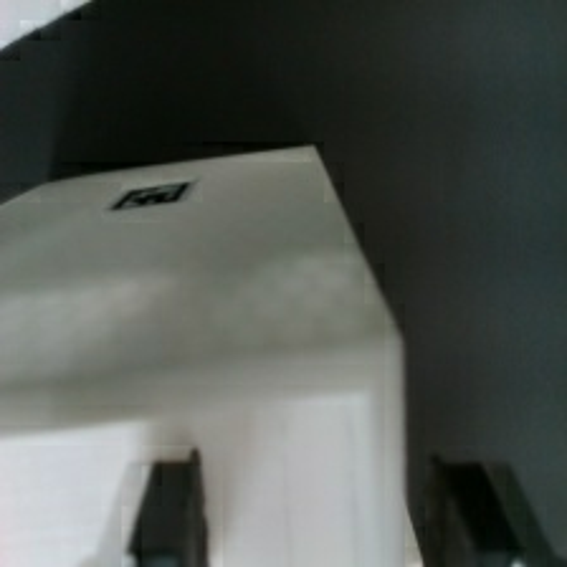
Measured in 3D, the distance from the point at x=11, y=145 to the point at x=532, y=345 is 9 inches.
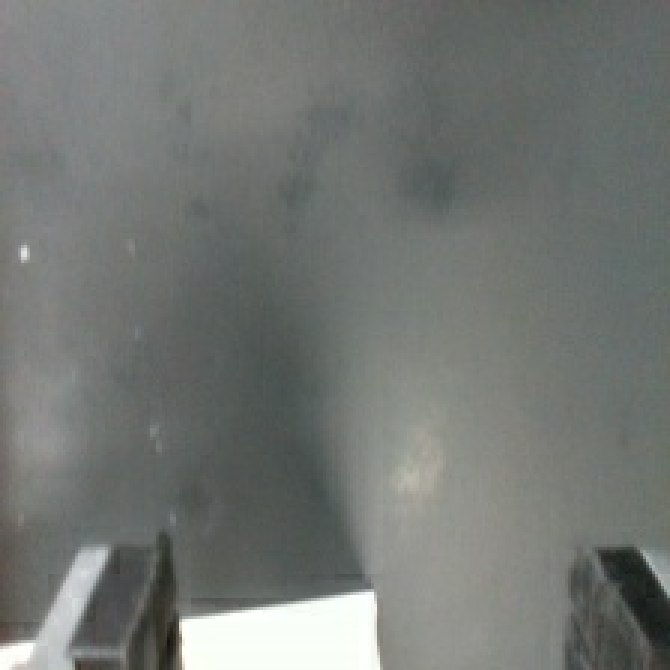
Measured in 3D, the distance from the point at x=545, y=264 to the point at x=52, y=372 is 5 inches.
